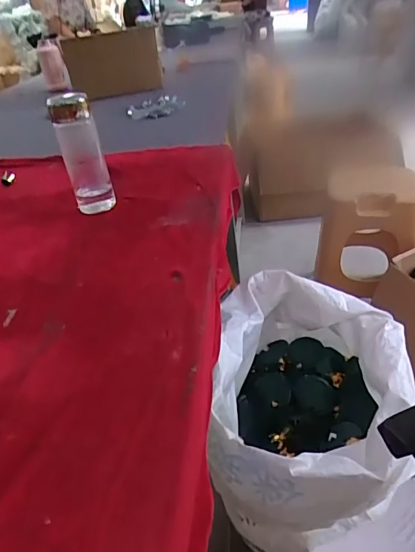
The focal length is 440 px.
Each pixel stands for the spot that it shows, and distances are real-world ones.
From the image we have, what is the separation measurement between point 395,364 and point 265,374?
301 mm

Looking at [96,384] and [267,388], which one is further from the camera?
[267,388]

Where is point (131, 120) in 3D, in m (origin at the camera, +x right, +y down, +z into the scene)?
(-0.256, -0.526, 1.480)

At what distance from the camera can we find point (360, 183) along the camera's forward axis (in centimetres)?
141.7

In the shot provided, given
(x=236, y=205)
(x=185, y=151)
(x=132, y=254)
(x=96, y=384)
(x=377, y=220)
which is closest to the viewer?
(x=96, y=384)

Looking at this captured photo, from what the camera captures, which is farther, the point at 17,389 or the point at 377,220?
the point at 377,220

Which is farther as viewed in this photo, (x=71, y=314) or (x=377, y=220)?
(x=377, y=220)

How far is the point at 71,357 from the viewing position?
1.606ft

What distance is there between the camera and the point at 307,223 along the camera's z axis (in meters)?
2.272

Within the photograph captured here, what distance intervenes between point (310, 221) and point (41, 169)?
1.569m

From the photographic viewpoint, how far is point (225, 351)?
0.701 metres

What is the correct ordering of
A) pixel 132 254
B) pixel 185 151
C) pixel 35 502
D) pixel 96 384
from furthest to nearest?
pixel 185 151 > pixel 132 254 > pixel 96 384 > pixel 35 502

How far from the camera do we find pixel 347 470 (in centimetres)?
52.4

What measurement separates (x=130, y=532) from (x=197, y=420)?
12.8cm

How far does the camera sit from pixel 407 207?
1.363 metres

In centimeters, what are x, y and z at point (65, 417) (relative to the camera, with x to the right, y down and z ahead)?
(-13.3, 13.3, 41.3)

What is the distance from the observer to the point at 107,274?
0.622 m

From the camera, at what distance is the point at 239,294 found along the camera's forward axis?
2.708 ft

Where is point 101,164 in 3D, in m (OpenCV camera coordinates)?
(-0.193, -0.202, 0.796)

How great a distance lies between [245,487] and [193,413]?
0.669 ft

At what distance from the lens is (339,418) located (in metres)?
0.838

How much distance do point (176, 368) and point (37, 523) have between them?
17.6 cm

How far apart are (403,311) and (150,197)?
3.339ft
